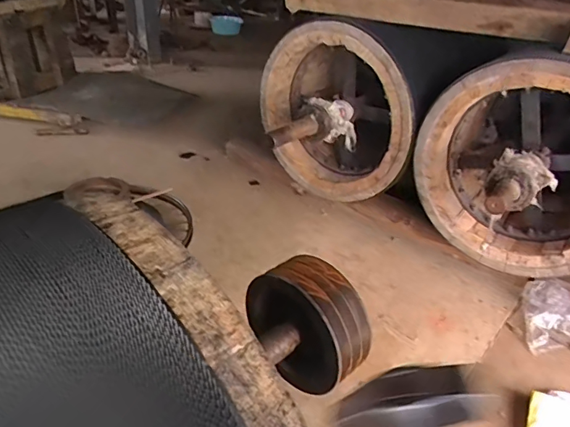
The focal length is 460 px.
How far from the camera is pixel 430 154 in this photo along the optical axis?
4.377ft

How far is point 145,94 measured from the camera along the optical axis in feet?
7.49

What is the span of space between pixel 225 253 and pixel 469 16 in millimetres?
969

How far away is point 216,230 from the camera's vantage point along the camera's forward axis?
1.57 meters

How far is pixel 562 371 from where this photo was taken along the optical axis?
1130 mm

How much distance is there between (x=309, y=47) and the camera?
56.32 inches

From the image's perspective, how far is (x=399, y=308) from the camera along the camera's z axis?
1305 millimetres

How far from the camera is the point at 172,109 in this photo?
2.18 meters

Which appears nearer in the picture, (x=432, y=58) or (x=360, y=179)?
(x=432, y=58)

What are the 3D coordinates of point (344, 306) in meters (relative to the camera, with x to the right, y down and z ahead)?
(0.090, 0.142, 0.694)

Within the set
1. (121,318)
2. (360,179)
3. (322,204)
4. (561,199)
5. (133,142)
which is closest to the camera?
(121,318)

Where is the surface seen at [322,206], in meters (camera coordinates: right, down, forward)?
(0.140, -0.026, 1.692)

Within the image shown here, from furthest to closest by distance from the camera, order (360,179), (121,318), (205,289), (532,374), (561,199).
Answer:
1. (360,179)
2. (561,199)
3. (532,374)
4. (205,289)
5. (121,318)

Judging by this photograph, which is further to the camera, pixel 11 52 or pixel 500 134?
pixel 11 52

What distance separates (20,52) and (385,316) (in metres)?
2.07

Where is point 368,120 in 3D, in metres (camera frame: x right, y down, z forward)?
(0.279, -0.312, 1.524)

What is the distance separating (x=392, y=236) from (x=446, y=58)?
0.59 meters

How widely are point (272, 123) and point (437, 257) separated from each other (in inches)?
28.80

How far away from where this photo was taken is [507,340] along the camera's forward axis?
119.8 centimetres

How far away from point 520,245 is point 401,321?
1.394ft

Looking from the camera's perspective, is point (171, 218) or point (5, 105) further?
point (5, 105)

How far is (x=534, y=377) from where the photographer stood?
1.11 m

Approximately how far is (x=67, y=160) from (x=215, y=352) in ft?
5.93
